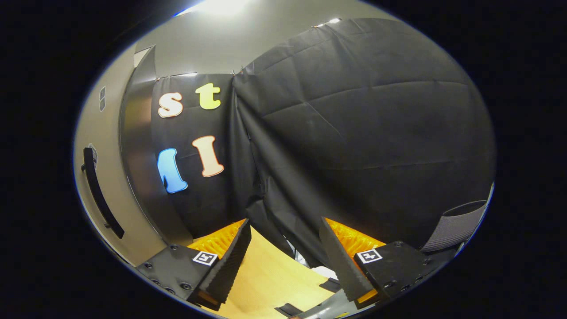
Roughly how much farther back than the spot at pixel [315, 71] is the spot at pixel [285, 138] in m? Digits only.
0.239
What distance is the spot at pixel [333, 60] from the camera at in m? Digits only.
0.438
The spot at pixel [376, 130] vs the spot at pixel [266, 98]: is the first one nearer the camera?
yes
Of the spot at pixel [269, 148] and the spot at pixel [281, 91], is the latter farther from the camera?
no
